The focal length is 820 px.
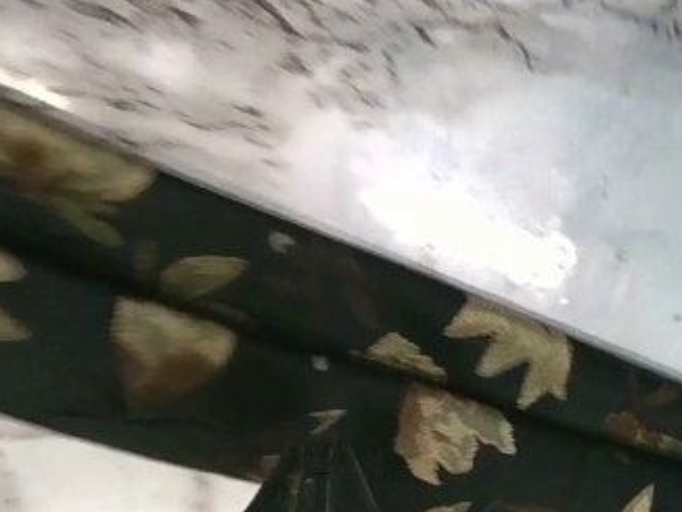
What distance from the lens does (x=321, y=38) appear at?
14.0 centimetres

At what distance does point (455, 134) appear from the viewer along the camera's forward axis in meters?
0.150

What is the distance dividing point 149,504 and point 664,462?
0.382ft

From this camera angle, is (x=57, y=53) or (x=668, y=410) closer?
(x=57, y=53)

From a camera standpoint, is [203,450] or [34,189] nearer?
[34,189]

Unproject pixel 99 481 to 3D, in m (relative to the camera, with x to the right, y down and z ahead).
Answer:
(-0.053, 0.049, 0.175)

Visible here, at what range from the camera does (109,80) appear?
0.457 ft

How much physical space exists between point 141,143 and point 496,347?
3.09 inches

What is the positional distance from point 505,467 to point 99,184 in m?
0.099

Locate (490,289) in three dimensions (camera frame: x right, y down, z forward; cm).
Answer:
(3.0, 0.7, 16.5)

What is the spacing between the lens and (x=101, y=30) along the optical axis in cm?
13.6

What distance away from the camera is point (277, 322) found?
156mm

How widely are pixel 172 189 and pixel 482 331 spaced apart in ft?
0.215

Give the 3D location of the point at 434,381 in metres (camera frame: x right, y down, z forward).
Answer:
(0.019, 0.026, 0.168)

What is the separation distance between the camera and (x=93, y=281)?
147mm

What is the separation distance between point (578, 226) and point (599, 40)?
35 millimetres

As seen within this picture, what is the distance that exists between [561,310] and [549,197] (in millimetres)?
26

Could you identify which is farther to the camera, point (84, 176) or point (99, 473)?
point (99, 473)

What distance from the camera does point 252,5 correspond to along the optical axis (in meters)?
0.137

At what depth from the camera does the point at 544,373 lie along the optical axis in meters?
0.168

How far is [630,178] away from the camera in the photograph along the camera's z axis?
157 mm
